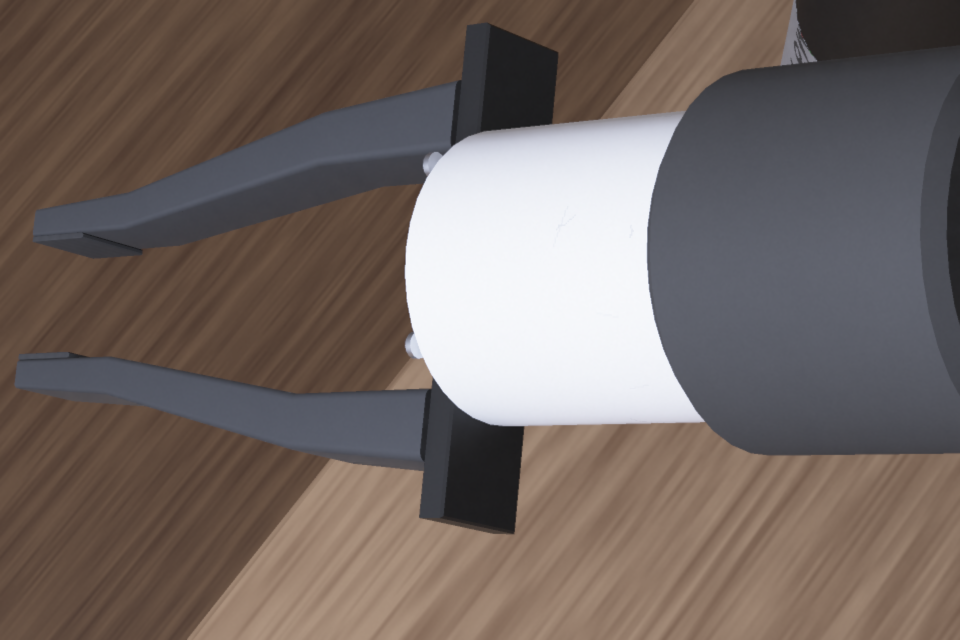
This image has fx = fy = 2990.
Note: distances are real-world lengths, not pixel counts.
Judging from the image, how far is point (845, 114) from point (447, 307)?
9.0 centimeters.
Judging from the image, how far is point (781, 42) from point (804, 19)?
13.6 centimeters.
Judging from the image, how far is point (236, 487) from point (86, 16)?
28.6 centimeters.
